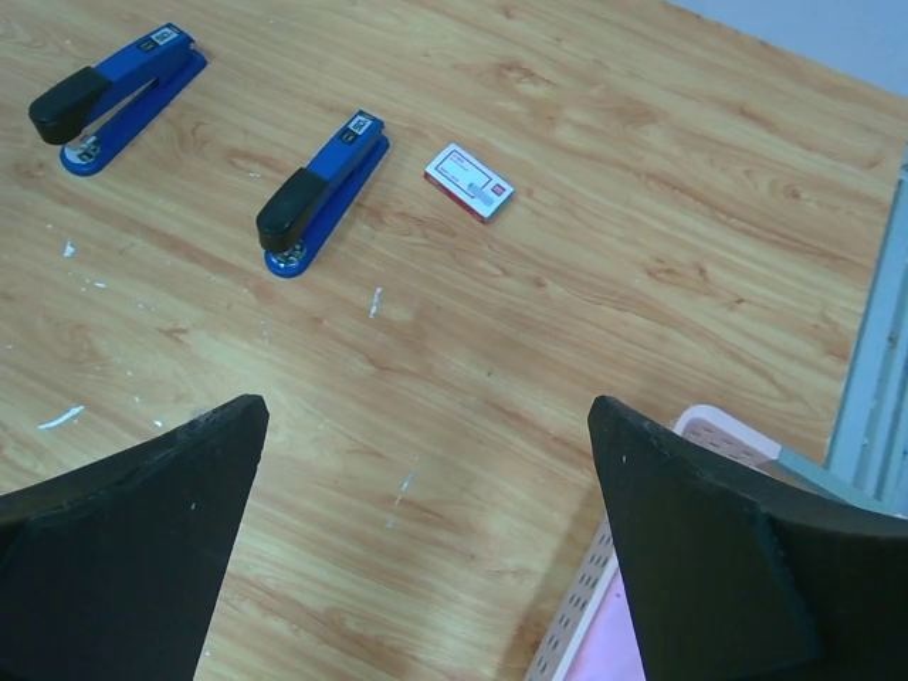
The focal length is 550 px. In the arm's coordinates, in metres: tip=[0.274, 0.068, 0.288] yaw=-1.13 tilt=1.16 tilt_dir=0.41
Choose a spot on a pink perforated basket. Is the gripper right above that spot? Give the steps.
Pink perforated basket: at (588, 616)
Where the gripper would land: (417, 471)
Error right in the picture: about 0.104 m
Error up in the picture: about -0.089 m
Picture right, in the arm's axes = (cos(yaw), sin(yaw)) = (cos(-1.13), sin(-1.13)) = (0.427, -0.904)
Picture up, in the arm's axes = (-sin(yaw), cos(yaw)) = (0.904, 0.427)
Move = error right * picture right + error up * picture up = 0.104 * (0.427, -0.904) + (-0.089) * (0.904, 0.427) = (-0.036, -0.132) m
New position = tip + move = (0.274, 0.068) + (-0.036, -0.132) = (0.238, -0.064) m
Length of the move = sqrt((-0.036)^2 + (-0.132)^2) = 0.137 m
Lined up (within 0.02 m)? 0.137 >= 0.02, so no
